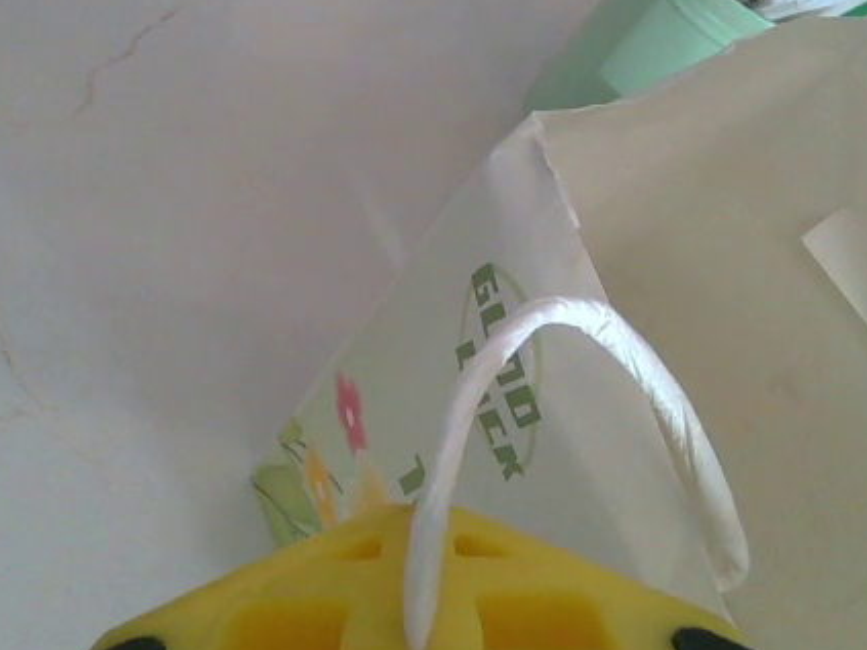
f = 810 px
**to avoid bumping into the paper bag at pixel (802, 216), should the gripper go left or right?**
Left.

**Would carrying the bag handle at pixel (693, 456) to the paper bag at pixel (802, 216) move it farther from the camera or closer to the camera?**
Farther.

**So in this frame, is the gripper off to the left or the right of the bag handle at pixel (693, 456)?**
Left.

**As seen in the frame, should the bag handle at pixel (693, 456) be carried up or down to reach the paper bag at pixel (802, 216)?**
Up.

